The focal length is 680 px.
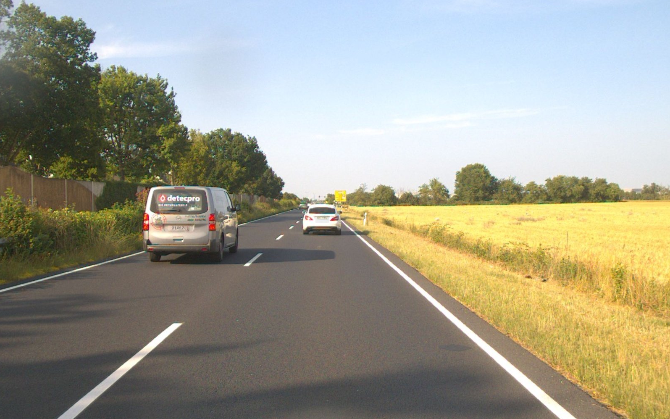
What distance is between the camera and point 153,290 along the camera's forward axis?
39.4ft

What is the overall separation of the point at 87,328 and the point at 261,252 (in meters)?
12.6

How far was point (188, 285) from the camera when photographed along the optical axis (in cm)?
1272

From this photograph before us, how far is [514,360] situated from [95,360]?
414 centimetres

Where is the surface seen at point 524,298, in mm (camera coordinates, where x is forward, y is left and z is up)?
(10948, -3059, -1368)

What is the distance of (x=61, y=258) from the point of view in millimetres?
15943

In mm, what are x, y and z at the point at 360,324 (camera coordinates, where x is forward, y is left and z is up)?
(8869, -328, -1425)

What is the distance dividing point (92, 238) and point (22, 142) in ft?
138

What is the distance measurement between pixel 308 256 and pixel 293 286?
21.5 ft

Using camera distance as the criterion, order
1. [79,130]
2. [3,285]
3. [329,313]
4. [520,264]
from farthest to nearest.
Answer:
[79,130] > [520,264] > [3,285] > [329,313]

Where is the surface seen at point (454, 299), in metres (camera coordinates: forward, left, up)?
(11.07, -1.95, -1.40)

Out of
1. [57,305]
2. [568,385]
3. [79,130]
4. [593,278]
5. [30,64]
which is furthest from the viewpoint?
[79,130]

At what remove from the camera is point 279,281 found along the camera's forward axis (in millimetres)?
13220

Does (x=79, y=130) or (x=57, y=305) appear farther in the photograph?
(x=79, y=130)

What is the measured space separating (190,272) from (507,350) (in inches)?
376

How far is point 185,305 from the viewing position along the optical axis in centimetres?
1029

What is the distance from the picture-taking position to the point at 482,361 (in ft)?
22.6

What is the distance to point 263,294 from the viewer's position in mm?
11674

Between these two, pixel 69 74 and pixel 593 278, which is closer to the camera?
pixel 593 278

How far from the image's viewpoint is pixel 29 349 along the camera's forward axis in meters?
7.17

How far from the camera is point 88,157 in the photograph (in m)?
60.3

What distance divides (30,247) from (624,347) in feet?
43.1

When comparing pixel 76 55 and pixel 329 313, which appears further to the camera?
pixel 76 55
